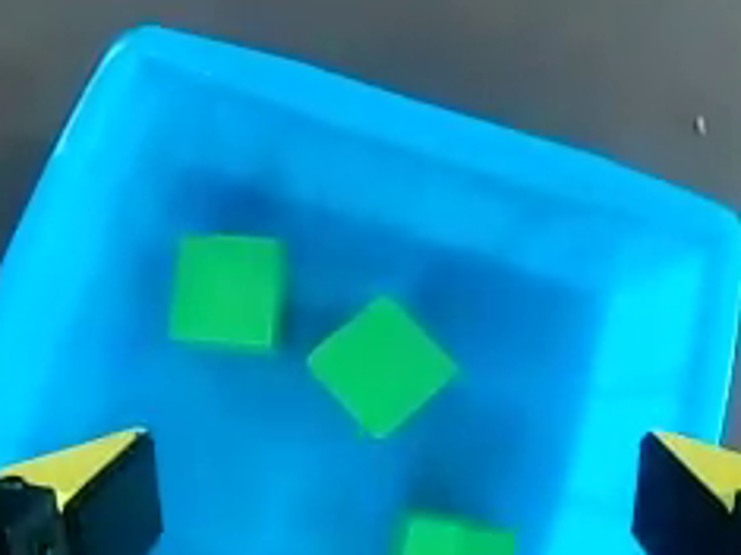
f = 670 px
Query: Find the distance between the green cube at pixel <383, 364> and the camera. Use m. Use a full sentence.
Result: From the lens, the green cube at pixel <383, 364> is about 0.168 metres away.
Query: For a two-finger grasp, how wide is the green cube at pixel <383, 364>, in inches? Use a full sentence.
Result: The physical width of the green cube at pixel <383, 364> comes out to 1.1 inches.
